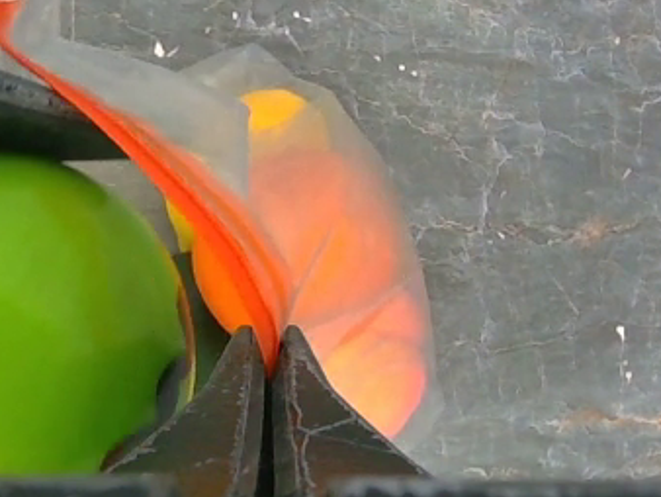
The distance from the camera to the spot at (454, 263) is 405 mm.
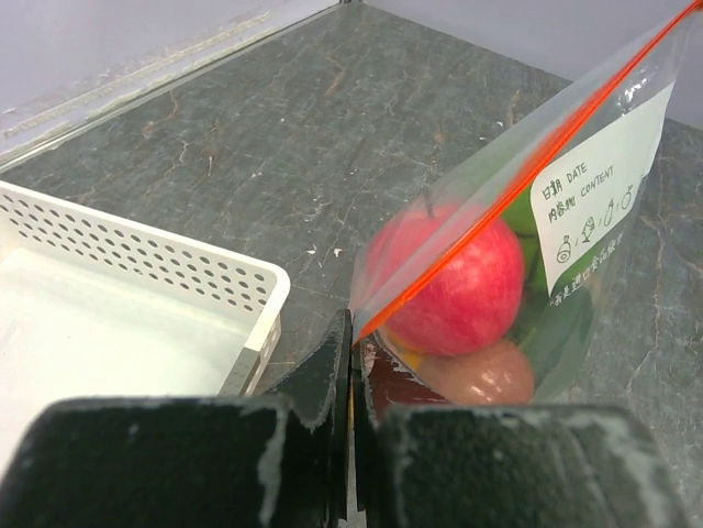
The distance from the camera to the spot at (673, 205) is 495 mm.
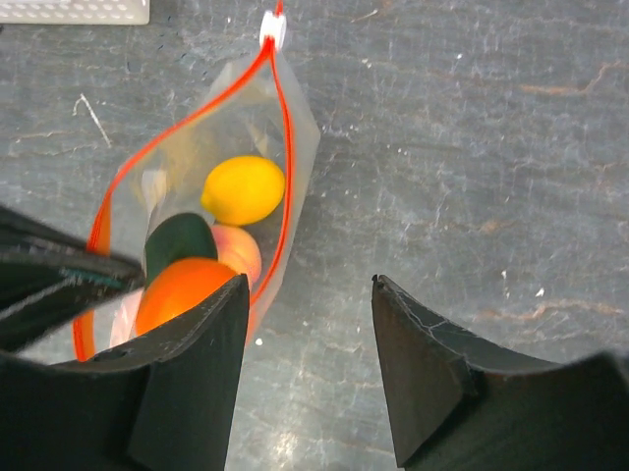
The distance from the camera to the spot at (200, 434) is 86 mm.
